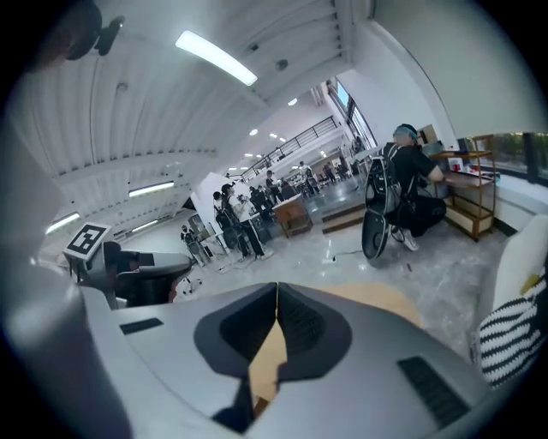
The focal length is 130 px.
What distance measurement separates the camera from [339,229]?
200.1cm

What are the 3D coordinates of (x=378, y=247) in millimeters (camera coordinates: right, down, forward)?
(883, 237, 952)

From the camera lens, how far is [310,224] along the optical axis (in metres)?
2.72

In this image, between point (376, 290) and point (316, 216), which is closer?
point (376, 290)

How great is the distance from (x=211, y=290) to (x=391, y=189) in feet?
9.48

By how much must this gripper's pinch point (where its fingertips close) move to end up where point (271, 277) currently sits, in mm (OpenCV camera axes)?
(-74, 735, 1592)

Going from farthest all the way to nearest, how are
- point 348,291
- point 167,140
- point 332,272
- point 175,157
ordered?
point 175,157 → point 167,140 → point 332,272 → point 348,291

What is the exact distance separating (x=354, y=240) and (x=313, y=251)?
1.882ft

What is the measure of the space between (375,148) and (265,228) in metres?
3.13

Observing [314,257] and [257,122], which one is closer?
[314,257]

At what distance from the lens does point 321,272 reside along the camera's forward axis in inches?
52.00

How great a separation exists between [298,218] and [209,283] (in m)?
2.37

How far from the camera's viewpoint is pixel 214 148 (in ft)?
9.79

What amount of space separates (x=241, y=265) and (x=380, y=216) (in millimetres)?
2510

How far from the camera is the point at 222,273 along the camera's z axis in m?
2.68

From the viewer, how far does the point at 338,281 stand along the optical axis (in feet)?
3.52

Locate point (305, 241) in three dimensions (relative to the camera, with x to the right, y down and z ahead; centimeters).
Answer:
(50.4, 37.7, 225.4)

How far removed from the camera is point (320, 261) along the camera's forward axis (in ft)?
4.97

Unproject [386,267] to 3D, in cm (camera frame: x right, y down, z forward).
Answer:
(95.2, 41.5, 88.8)

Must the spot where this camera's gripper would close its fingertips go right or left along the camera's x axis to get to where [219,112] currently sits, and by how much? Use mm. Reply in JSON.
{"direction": "left", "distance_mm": 1061}

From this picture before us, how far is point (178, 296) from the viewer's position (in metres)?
2.40

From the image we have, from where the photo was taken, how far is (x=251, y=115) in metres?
2.36

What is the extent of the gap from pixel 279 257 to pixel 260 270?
381 millimetres

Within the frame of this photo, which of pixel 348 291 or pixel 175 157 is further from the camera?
pixel 175 157

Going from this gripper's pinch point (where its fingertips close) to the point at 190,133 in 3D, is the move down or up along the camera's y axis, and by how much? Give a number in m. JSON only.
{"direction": "up", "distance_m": 1.752}

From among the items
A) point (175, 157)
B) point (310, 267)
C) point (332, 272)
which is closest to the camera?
point (332, 272)

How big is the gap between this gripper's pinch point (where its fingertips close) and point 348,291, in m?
0.54
